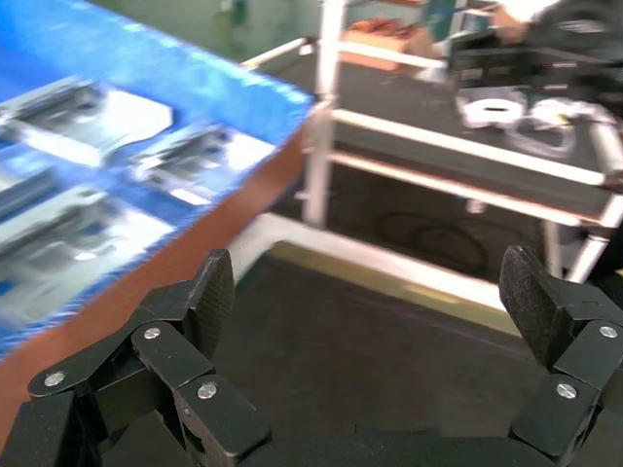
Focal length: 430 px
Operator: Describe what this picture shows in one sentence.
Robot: A black two-fingered gripper is open above a dark surface, with a blue-lined box of metal parts on the left and a metal-framed cart or rack holding assorted items behind.
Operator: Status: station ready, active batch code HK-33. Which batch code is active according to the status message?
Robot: HK-33
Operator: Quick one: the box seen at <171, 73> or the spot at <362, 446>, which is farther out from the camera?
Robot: I think the box seen at <171, 73>.
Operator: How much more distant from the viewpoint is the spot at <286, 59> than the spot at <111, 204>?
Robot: By about 114.4 cm.
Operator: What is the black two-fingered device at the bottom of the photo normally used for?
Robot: Gripping and picking up objects
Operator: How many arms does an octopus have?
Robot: An octopus has eight arms.
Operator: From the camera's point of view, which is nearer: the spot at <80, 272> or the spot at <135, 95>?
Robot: The nearer one is the spot at <80, 272>.
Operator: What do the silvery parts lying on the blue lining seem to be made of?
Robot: Metal
